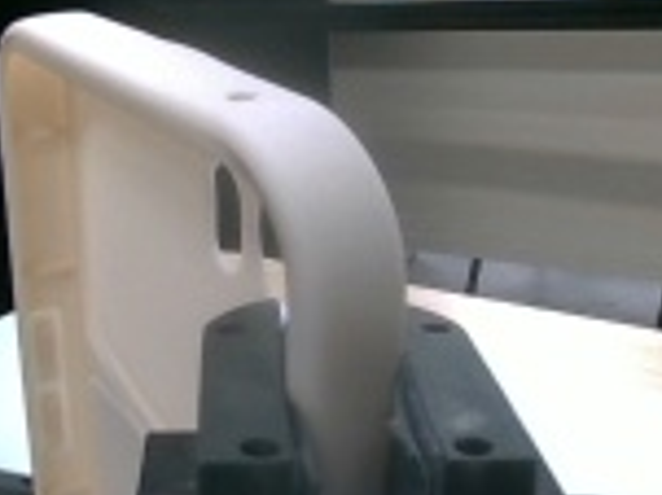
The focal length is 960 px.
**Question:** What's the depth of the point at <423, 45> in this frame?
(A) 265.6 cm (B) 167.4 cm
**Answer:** B

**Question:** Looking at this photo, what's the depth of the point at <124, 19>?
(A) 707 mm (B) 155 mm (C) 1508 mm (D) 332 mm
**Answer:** C

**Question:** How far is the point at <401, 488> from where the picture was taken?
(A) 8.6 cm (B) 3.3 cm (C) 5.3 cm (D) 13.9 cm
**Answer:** A

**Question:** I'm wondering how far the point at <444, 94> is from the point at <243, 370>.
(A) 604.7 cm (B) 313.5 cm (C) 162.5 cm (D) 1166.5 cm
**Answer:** C

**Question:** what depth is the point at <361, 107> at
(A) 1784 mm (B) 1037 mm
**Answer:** A

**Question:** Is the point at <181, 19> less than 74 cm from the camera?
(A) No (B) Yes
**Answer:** A

